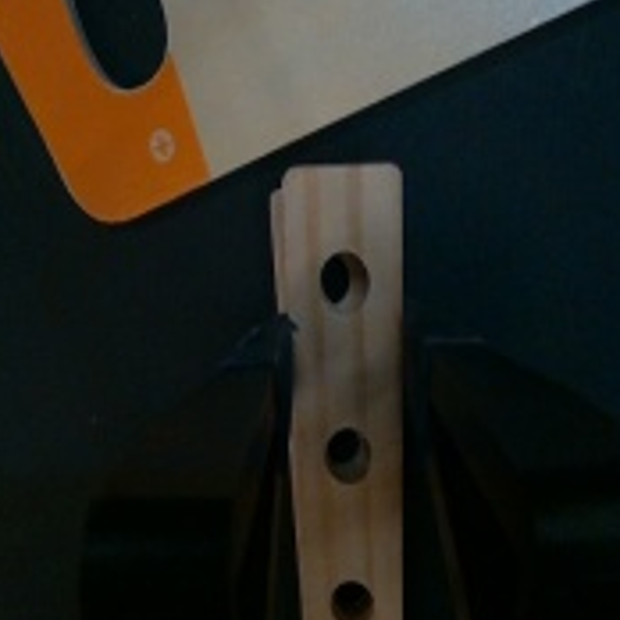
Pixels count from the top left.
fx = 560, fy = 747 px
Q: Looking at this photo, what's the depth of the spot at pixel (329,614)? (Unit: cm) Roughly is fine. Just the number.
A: 15
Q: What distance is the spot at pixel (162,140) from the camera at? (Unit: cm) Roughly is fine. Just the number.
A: 14
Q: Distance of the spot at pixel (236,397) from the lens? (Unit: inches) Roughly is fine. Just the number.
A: 4
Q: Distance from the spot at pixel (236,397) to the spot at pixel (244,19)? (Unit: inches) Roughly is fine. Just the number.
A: 3
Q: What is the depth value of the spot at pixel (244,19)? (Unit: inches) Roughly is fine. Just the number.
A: 5
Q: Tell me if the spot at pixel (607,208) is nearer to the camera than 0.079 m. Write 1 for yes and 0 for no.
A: 0
